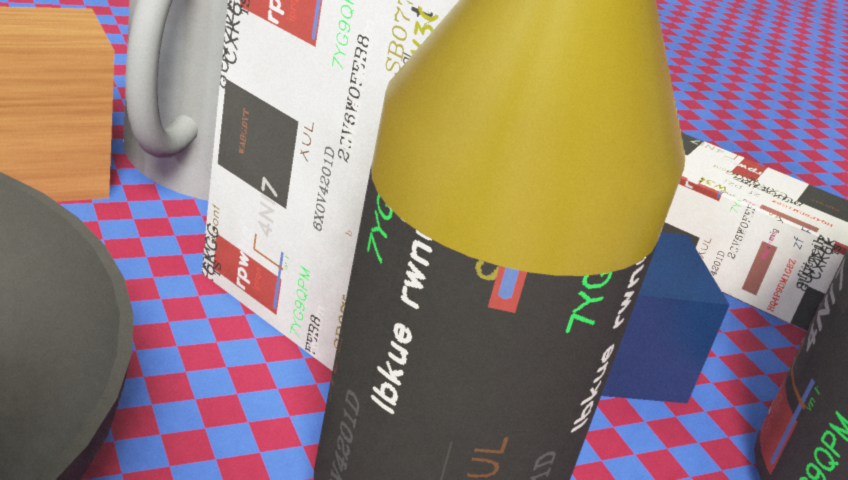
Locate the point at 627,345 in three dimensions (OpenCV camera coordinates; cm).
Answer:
(6.3, 3.3, 31.5)

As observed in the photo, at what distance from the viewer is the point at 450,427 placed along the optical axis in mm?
206

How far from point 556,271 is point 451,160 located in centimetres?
2.8

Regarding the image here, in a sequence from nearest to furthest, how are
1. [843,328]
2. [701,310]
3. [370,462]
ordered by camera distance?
[370,462] < [843,328] < [701,310]

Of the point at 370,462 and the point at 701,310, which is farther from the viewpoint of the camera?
the point at 701,310

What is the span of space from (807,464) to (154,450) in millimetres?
176

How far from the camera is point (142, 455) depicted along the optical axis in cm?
26.5

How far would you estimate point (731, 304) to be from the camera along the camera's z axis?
39.0cm

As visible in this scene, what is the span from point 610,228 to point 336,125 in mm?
112

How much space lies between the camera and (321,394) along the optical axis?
11.79 inches

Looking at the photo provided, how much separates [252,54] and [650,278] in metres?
0.138

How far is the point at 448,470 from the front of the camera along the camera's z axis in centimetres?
21.2

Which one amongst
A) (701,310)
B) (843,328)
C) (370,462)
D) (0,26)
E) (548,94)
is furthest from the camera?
(0,26)

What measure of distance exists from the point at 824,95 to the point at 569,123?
1.659 ft

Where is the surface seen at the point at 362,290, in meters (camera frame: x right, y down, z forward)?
(-0.013, 0.010, 0.210)

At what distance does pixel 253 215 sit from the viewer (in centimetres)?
31.1

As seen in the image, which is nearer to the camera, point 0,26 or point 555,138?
point 555,138

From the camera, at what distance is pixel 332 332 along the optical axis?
303 millimetres

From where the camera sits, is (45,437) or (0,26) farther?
(0,26)

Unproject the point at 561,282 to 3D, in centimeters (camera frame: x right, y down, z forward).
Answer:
(2.5, 0.8, 18.8)

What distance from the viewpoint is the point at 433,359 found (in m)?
0.199

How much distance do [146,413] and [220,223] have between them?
0.070 metres

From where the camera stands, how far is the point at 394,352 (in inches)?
8.04
